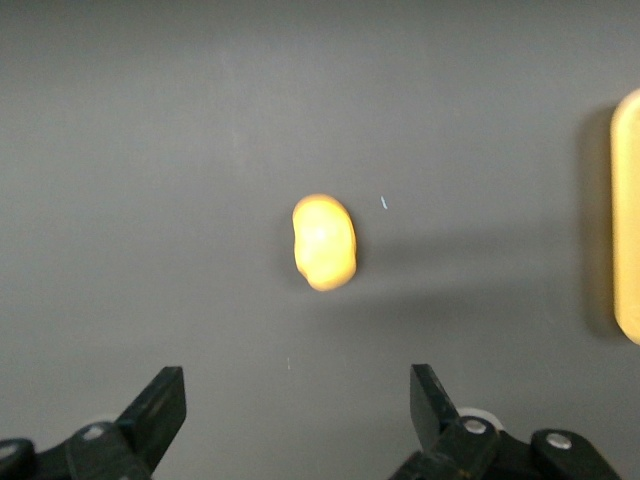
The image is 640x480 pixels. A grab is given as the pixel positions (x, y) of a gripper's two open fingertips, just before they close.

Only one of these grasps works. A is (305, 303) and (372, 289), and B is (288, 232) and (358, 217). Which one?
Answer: B

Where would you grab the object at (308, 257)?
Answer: [[287, 243], [364, 239]]

